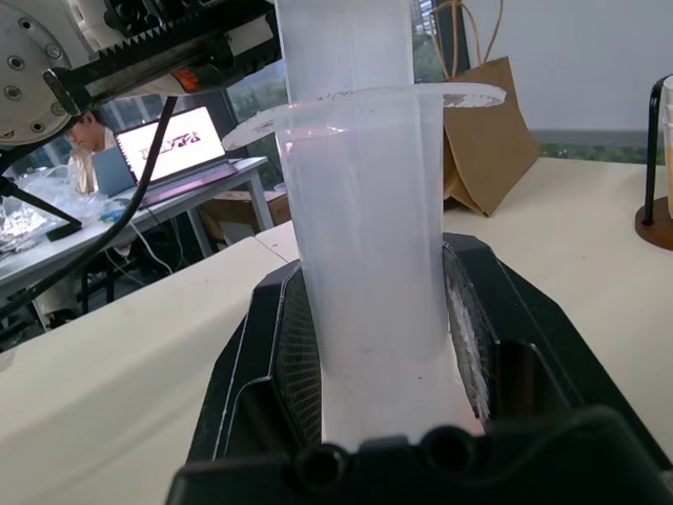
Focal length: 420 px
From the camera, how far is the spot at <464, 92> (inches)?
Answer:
Roughly 3.2 inches.
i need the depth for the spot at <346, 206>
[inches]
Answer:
That's 3.3 inches.
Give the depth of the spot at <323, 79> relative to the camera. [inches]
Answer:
Looks like 3.2 inches.
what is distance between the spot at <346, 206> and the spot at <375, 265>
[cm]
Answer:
Straight line: 1.4 centimetres.
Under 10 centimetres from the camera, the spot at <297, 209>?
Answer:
Yes
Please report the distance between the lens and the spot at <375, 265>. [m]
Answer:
The camera is 0.086 metres from the spot at <375, 265>.
